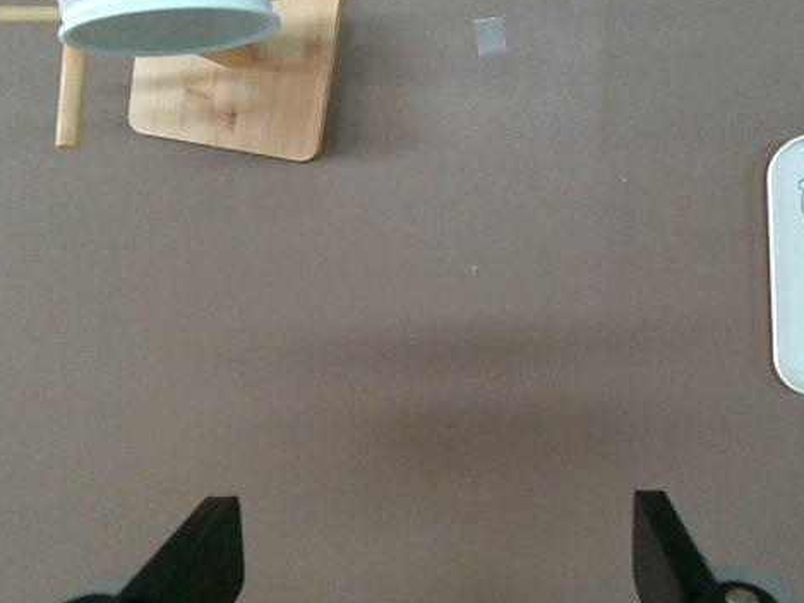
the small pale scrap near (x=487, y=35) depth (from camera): 539 millimetres.
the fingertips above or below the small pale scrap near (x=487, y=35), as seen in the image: Below.
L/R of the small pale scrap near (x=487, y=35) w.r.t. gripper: Right.
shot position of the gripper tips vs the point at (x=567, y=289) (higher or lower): Lower.
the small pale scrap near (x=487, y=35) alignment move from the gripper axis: Right by 13 millimetres; up by 209 millimetres.
